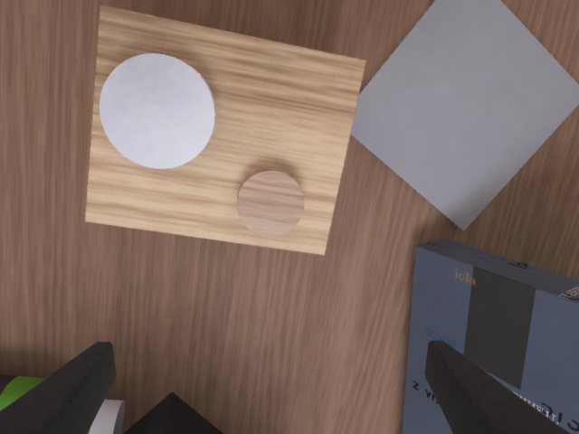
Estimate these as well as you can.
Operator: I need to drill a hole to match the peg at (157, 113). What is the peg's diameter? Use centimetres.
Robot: 4 centimetres.
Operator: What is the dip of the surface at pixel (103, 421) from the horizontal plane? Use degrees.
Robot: 50°.
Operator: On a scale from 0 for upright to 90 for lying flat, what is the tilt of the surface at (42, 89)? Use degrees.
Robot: 90°.
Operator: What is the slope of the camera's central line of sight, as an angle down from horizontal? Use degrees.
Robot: 74°.
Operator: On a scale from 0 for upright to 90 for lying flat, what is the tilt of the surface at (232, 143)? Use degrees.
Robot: 90°.
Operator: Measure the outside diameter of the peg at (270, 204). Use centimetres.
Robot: 3 centimetres.
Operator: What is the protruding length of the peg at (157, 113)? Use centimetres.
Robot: 1 centimetre.
